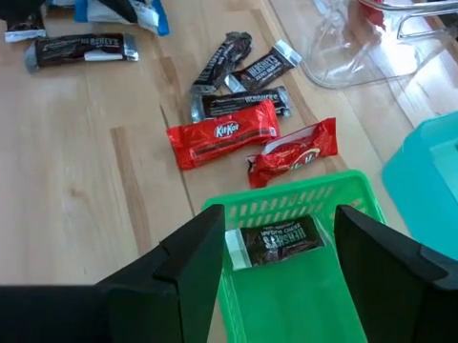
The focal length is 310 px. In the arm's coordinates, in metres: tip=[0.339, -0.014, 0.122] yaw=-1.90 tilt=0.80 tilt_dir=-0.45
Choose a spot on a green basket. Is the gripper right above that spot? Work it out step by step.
Green basket: pixel (285, 303)
Spot straight below the gripper: (252, 268)
Offset right in the image ≈ 0.026 m
Offset up in the image ≈ -0.023 m
Image right, in the arm's axes = (cos(yaw), sin(yaw)) = (cos(-1.90), sin(-1.90)) = (-0.323, -0.946)
Image up, in the arm's axes = (-sin(yaw), cos(yaw)) = (0.946, -0.323)
Move = offset right × image right + offset up × image up = 0.026 × (-0.323, -0.946) + (-0.023) × (0.946, -0.323) = (-0.030, -0.017) m
Goal = tip + move = (0.339, -0.014) + (-0.030, -0.017) = (0.309, -0.031) m
Length of the move = √((-0.030)² + (-0.017)²) = 0.034 m
Lined up (within 0.02 m)? 0.034 ≥ 0.02, so no
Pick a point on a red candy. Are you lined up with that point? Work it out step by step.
Red candy: pixel (309, 144)
Spot straight below the gripper: (252, 268)
Offset right in the image ≈ 0.044 m
Offset up in the image ≈ 0.096 m
Image right, in the arm's axes = (cos(yaw), sin(yaw)) = (cos(-1.90), sin(-1.90)) = (-0.323, -0.946)
Image up, in the arm's axes = (-sin(yaw), cos(yaw)) = (0.946, -0.323)
Move = offset right × image right + offset up × image up = 0.044 × (-0.323, -0.946) + 0.096 × (0.946, -0.323) = (0.077, -0.073) m
Goal = tip + move = (0.339, -0.014) + (0.077, -0.073) = (0.416, -0.087) m
Length of the move = √(0.077² + (-0.073)²) = 0.106 m
Lined up (within 0.02 m)? 0.106 ≥ 0.02, so no
